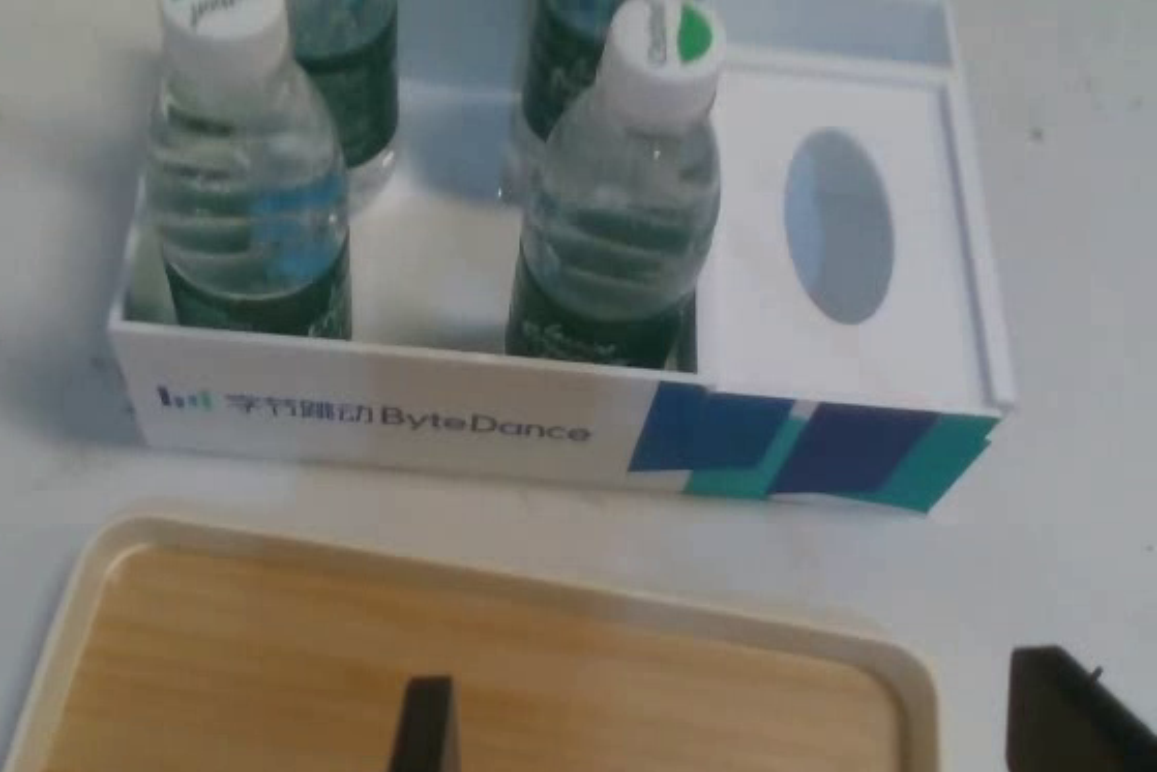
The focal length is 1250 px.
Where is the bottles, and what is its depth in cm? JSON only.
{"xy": [247, 181], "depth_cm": 35.5}
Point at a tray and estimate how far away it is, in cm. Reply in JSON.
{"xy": [247, 677], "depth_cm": 42.5}
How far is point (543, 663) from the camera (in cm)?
43.8
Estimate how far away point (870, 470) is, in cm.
45.6
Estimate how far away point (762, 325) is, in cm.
42.7
